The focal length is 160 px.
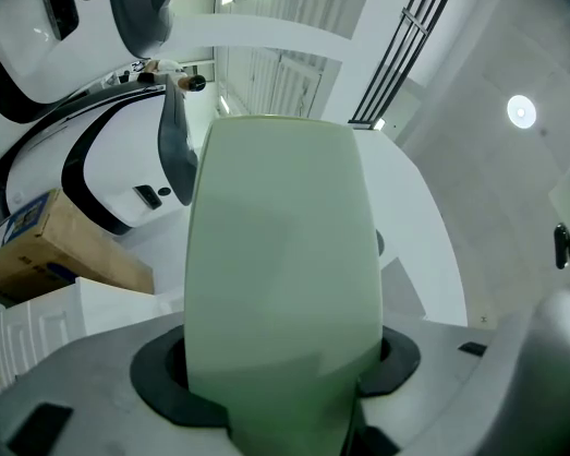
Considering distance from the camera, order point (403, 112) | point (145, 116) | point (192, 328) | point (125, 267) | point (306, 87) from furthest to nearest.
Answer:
1. point (403, 112)
2. point (306, 87)
3. point (125, 267)
4. point (145, 116)
5. point (192, 328)

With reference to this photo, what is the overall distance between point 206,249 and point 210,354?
0.170 feet

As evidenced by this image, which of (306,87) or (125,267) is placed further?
(306,87)

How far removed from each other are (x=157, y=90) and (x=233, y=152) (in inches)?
28.85

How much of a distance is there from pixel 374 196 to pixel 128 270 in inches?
70.24

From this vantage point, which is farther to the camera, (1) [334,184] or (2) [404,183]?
(2) [404,183]

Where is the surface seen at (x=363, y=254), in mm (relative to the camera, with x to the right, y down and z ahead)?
(41, 14, 82)

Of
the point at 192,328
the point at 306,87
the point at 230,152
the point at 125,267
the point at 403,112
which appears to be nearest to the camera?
the point at 192,328

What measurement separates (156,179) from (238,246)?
0.641 meters

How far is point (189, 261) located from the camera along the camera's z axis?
7.2cm

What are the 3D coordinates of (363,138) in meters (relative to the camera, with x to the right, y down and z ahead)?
(1.098, -1.236, 1.999)

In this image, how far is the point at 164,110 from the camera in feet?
1.353

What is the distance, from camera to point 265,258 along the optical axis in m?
0.076

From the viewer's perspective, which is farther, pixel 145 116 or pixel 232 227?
pixel 145 116

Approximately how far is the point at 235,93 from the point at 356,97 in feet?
11.310

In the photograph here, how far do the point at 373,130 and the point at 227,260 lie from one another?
3.070 m

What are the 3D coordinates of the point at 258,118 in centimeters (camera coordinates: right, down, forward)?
(-1.6, -7.1, 9.3)

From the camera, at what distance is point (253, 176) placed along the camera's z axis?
0.279 feet

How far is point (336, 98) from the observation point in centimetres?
131.1

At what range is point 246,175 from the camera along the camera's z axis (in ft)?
0.278

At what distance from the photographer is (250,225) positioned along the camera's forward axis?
7.9cm

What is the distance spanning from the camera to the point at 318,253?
8.0cm

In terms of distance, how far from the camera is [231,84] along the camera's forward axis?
3.350 meters
